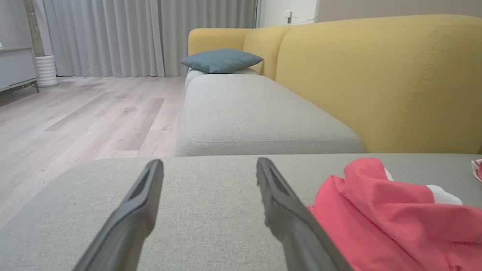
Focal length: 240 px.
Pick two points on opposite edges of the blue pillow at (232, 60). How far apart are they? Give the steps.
Real size ≈ 66.0 cm
Endpoints: (180, 62), (263, 60)
Apparent size = √((263 − 180)² + (62 − 60)²) = 83 px
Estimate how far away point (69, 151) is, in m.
1.343
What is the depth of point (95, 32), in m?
3.457
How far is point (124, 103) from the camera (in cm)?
225.8
